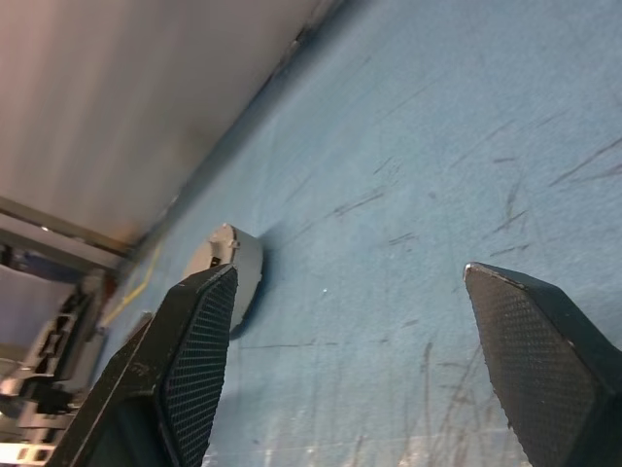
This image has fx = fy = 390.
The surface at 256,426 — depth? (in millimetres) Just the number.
253
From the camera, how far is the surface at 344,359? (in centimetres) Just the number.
21.2
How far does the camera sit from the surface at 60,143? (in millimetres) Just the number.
758
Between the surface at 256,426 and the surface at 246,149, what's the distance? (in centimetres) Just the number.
40.8
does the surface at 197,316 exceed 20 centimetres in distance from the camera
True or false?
false
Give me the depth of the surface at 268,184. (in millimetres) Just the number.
427
